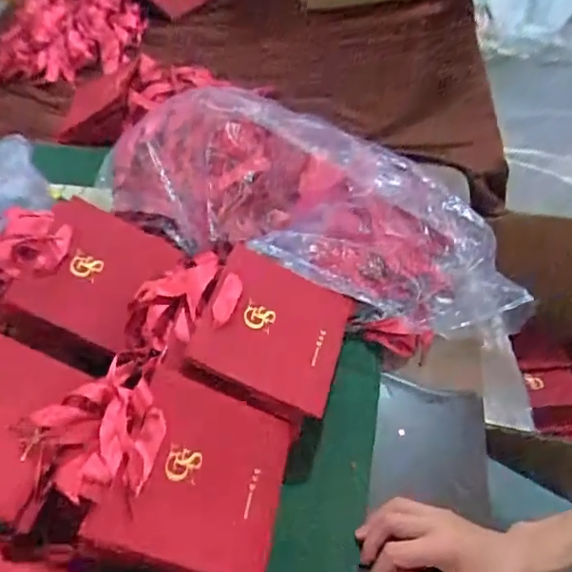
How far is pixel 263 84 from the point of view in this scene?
858 mm

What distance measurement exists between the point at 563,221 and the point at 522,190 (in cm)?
58.0

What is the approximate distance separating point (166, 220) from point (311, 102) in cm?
37.5

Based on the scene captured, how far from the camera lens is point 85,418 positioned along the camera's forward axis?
1.556 feet

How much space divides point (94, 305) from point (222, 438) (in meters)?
0.203

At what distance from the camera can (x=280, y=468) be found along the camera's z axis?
19.74 inches

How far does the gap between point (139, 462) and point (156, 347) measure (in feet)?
0.383

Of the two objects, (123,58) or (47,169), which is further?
(123,58)

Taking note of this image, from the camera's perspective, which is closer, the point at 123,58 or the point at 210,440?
the point at 210,440

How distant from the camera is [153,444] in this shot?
1.439ft

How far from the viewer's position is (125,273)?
0.594 meters

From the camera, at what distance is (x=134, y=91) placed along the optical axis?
0.781 meters

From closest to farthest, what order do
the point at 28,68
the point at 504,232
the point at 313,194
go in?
the point at 313,194
the point at 504,232
the point at 28,68

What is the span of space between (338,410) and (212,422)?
15.6cm

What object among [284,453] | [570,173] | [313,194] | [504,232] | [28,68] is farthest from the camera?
[570,173]

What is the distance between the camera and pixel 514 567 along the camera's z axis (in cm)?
45.3

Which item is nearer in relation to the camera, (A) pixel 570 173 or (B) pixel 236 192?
(B) pixel 236 192

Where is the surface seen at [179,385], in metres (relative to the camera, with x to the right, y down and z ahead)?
(-0.091, 0.084, 0.471)

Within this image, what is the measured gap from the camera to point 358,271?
23.34 inches

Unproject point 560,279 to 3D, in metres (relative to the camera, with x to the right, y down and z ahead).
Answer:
(0.445, -0.010, 0.901)

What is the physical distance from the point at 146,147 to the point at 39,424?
0.327 metres

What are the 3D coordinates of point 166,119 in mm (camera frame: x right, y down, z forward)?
(-138, -193, 641)

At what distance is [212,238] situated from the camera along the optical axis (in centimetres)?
62.6
